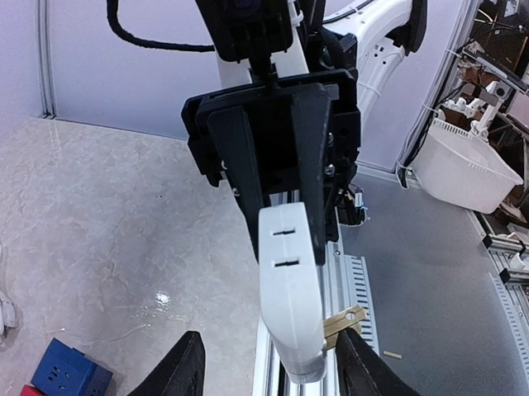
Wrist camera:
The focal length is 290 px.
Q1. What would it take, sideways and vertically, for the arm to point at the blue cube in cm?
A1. left 19.0 and down 14.7

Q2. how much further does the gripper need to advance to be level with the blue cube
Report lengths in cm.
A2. 4.1

